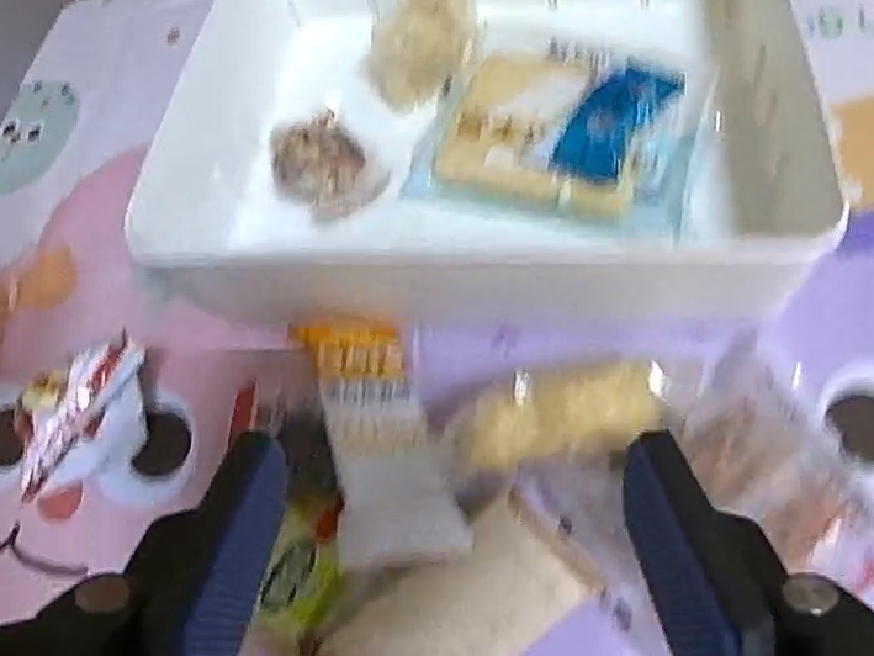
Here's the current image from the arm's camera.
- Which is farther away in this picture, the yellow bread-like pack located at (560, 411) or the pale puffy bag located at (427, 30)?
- the pale puffy bag
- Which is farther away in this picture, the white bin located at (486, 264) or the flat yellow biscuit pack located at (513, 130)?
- the flat yellow biscuit pack
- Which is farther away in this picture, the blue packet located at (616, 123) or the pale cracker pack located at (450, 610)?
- the blue packet
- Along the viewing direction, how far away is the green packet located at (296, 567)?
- roughly 30.2 cm
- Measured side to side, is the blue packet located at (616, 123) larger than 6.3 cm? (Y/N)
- Y
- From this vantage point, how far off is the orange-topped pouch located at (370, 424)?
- roughly 30.2 cm
